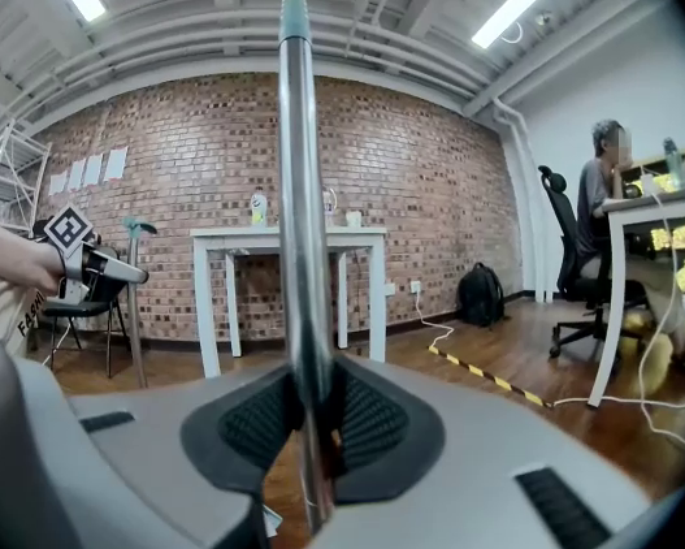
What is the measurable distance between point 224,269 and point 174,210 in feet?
1.971

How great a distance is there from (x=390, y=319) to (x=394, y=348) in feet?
0.903

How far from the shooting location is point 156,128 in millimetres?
923

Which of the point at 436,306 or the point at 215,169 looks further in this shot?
the point at 436,306

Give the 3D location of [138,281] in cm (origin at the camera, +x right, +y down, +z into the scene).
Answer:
(-35.7, 2.3, 23.8)

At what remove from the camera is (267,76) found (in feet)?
3.903

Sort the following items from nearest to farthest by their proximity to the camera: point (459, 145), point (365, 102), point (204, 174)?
point (204, 174) < point (365, 102) < point (459, 145)

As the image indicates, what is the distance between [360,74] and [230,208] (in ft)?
6.400

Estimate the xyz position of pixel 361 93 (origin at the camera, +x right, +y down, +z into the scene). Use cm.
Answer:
(25.4, -176.9, 147.6)

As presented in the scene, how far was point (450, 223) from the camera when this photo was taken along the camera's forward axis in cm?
178.9

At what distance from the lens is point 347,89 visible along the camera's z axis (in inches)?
56.25

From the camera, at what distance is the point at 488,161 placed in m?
2.036

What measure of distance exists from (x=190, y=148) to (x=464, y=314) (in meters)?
2.800

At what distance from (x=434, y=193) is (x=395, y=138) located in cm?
63.7

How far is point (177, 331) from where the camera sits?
113.0 centimetres

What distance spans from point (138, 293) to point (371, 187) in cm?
202.2

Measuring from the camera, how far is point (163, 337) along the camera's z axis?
108.9 centimetres

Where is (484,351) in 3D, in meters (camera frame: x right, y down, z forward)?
(0.934, 0.517, 1.143)

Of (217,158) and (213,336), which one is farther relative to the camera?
(217,158)

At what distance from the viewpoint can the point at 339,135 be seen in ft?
4.637

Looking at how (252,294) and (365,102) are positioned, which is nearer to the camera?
(252,294)

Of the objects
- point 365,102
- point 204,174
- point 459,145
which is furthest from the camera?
point 459,145

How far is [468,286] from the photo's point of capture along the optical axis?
1694 mm
